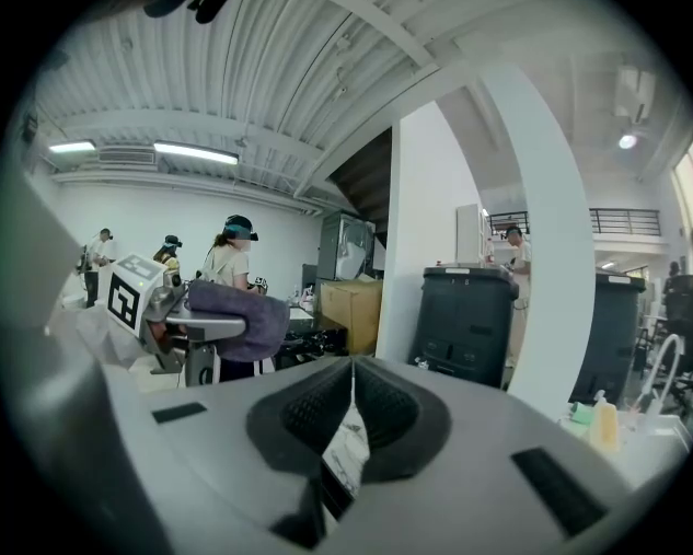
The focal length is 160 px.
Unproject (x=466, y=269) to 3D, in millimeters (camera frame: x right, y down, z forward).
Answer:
(606, -38, 721)

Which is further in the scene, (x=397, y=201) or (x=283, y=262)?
(x=283, y=262)

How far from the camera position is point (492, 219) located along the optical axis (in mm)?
4241

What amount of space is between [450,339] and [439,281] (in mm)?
344

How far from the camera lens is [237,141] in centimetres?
126.9

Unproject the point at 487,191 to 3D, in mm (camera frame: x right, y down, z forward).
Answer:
(4578, -2831, 3983)

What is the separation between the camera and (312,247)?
3.59 metres

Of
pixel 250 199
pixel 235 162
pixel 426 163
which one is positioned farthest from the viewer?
pixel 250 199

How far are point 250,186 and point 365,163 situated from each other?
2094 millimetres

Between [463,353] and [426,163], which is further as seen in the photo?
[426,163]

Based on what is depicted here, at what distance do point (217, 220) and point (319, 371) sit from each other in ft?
11.63

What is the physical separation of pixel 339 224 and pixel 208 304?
178.7 centimetres

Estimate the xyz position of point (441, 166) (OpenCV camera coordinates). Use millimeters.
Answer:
(1070, -1258, 1502)

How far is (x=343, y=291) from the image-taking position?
1134mm

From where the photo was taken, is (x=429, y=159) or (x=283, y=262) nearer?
(x=429, y=159)

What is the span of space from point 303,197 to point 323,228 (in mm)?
1186

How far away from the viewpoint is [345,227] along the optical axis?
1.86m

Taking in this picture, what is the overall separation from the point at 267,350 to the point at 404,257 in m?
1.11

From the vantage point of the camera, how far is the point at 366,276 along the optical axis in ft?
5.64

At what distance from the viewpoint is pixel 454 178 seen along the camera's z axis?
173.9 cm

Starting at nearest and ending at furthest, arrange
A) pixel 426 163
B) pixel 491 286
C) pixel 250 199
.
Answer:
pixel 491 286
pixel 426 163
pixel 250 199

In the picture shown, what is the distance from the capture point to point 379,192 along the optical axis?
2185 mm

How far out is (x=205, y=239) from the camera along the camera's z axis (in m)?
2.42
